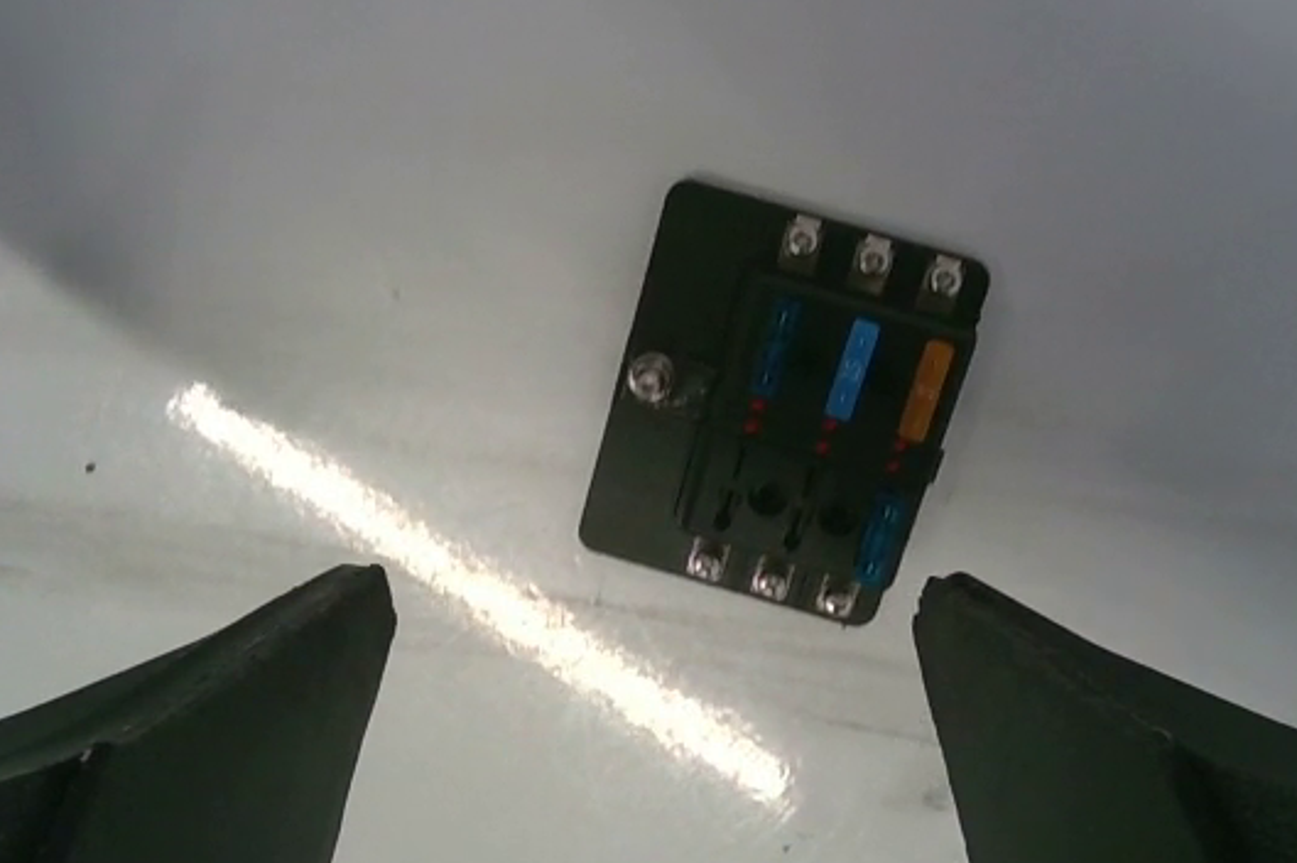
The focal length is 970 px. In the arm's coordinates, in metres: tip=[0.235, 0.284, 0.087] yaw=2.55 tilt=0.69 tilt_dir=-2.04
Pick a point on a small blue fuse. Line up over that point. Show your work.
Small blue fuse: pixel (864, 334)
Where the gripper would land: (678, 502)
Error right in the picture ≈ 0.038 m
Error up in the picture ≈ 0.037 m
Picture right, in the arm's axes = (cos(yaw), sin(yaw)) = (cos(2.55), sin(2.55)) = (-0.830, 0.558)
Picture up, in the arm's axes = (-sin(yaw), cos(yaw)) = (-0.558, -0.830)
Move = error right × picture right + error up × picture up = 0.038 × (-0.830, 0.558) + 0.037 × (-0.558, -0.830) = (-0.052, -0.010) m
Goal = tip + move = (0.235, 0.284) + (-0.052, -0.010) = (0.183, 0.274) m
Distance to move = √((-0.052)² + (-0.010)²) = 0.053 m
Already lined up (within 0.02 m)? 0.053 ≥ 0.02, so no
